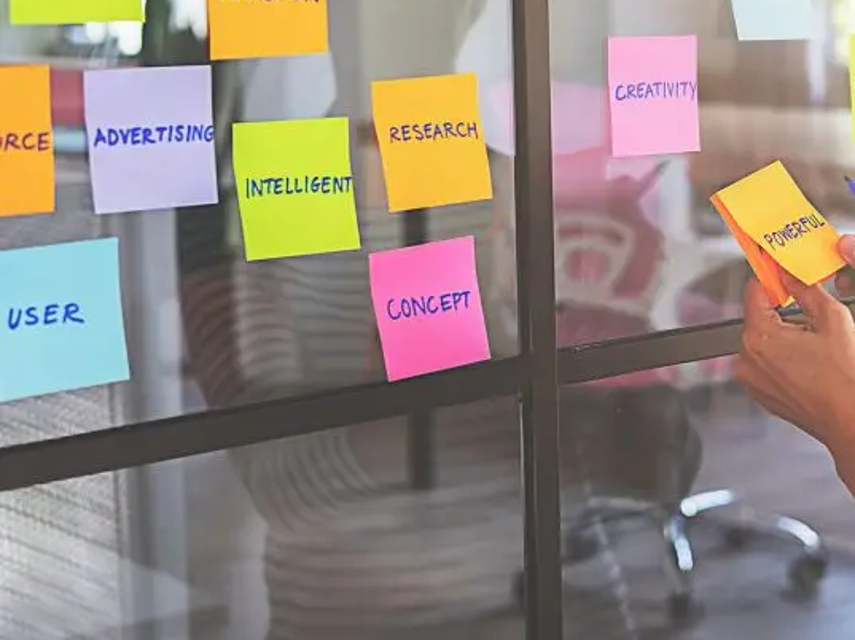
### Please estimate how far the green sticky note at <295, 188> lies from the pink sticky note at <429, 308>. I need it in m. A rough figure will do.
about 0.1 m

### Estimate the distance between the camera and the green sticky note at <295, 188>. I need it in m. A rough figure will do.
about 1.3 m

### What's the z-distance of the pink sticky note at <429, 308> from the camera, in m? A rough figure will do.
about 1.3 m

